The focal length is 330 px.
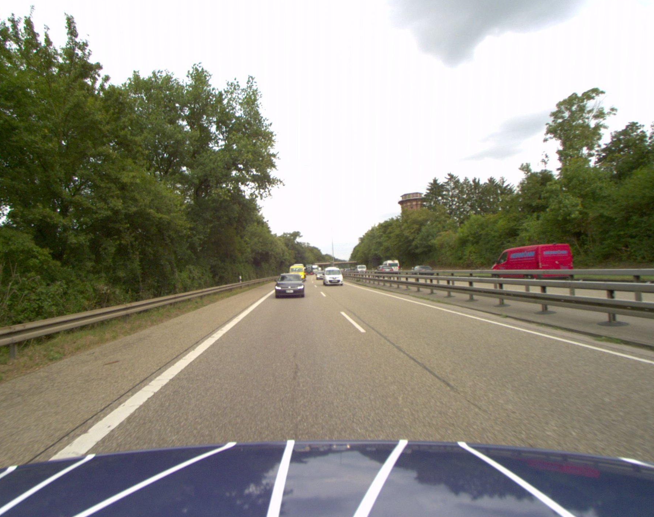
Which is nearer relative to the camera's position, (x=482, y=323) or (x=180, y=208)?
(x=482, y=323)

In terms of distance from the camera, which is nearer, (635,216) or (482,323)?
(482,323)

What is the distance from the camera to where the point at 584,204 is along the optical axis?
1174 inches

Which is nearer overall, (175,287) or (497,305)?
(497,305)

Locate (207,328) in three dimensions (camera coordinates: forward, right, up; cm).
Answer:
(978, -371, -214)

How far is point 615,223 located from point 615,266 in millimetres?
3292

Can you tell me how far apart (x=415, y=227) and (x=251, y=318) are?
6341 cm

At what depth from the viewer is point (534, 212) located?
4277cm

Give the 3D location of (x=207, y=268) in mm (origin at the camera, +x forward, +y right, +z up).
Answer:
(27878, -10553, -893)

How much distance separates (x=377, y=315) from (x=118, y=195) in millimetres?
11689

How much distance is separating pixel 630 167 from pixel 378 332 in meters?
37.3

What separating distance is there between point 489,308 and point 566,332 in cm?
414

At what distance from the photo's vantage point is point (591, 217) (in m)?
28.1

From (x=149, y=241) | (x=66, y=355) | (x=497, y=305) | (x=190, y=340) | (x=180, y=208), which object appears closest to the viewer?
(x=66, y=355)

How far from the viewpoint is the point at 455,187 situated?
248ft

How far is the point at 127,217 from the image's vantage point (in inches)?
578

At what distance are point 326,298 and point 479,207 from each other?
6588 cm

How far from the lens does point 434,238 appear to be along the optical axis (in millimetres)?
61821

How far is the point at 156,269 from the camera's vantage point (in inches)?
726

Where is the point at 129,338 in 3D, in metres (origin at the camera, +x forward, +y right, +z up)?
(8.38, -5.38, -2.16)

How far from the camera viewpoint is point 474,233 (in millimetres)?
48626

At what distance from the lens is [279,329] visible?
30.7 ft

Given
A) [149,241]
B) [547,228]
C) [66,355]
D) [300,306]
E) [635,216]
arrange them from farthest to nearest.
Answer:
1. [547,228]
2. [635,216]
3. [149,241]
4. [300,306]
5. [66,355]
